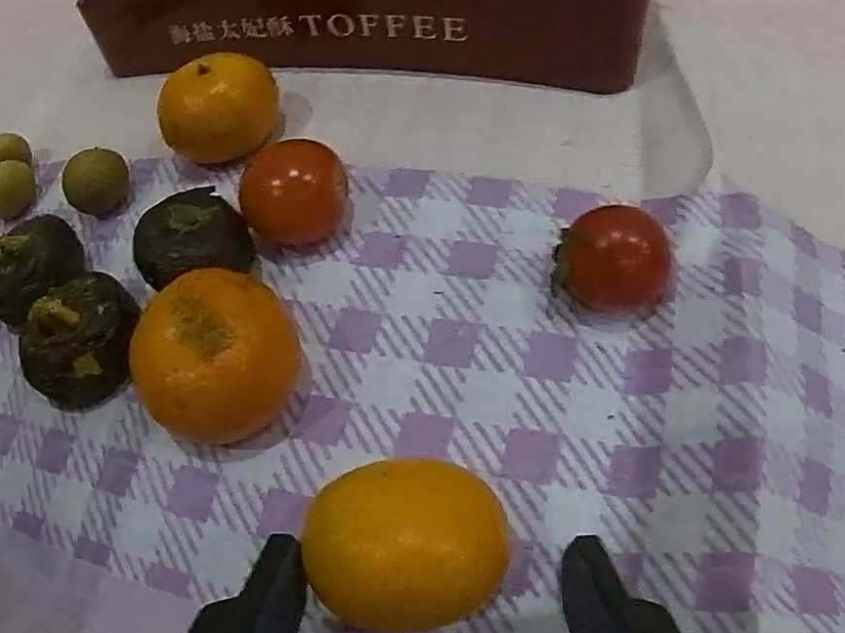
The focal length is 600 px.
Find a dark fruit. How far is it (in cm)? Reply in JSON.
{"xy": [189, 231], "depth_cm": 14.7}
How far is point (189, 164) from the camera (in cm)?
19.0
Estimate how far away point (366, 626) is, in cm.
10.7
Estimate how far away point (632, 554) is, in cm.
12.8
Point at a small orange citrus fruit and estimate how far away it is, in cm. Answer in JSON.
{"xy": [405, 543], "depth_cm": 10.2}
